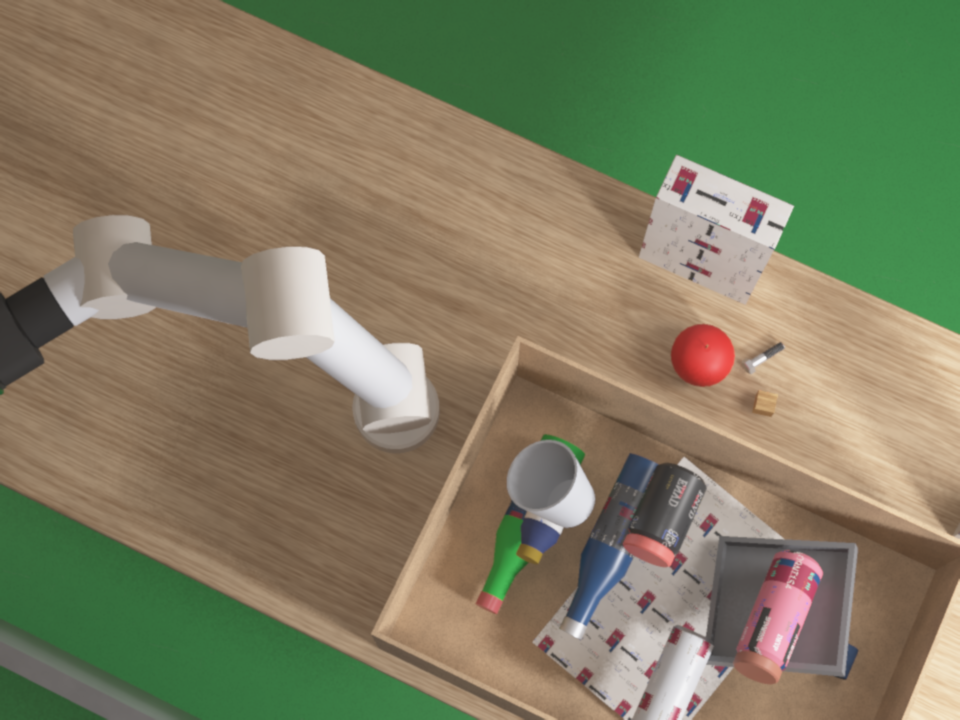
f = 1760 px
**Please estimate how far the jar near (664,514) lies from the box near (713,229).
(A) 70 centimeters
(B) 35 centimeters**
B

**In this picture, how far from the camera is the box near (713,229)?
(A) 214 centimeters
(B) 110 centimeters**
A

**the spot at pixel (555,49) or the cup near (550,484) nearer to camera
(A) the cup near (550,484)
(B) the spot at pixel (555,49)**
A

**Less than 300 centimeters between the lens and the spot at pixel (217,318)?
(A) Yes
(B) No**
A

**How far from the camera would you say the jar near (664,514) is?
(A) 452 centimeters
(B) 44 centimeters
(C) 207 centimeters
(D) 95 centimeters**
C

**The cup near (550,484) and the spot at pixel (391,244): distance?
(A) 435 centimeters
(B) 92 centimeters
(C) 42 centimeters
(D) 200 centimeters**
C

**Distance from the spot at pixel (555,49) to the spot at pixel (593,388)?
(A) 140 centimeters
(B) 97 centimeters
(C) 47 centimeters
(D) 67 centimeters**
A

